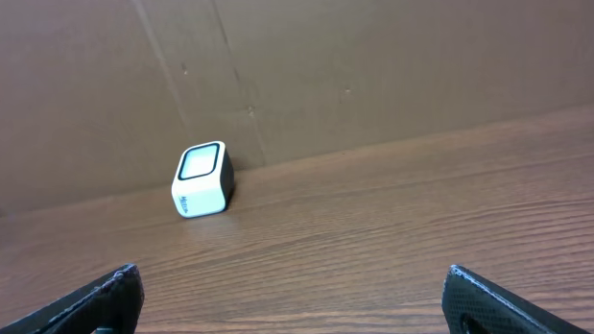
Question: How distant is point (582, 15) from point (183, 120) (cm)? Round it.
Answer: 71 centimeters

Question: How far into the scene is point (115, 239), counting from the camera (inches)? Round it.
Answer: 21 inches

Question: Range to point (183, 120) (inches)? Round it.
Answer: 26 inches

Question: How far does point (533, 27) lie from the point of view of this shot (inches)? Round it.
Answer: 20 inches

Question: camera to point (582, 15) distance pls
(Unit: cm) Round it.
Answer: 49 centimeters

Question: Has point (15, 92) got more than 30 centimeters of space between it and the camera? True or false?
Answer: true

